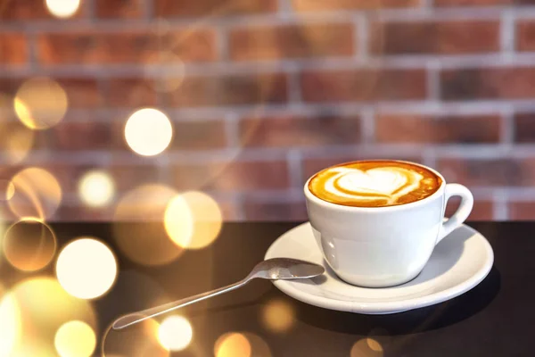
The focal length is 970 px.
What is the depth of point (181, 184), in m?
0.971
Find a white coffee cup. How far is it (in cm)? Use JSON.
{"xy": [384, 234], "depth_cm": 63.7}
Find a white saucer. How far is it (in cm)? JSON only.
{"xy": [412, 294], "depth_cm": 64.5}
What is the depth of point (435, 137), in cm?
91.5
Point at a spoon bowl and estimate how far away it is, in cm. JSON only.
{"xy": [286, 269], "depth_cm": 66.9}
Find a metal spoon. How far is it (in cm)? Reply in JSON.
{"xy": [259, 270], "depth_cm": 66.9}
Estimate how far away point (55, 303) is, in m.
0.686
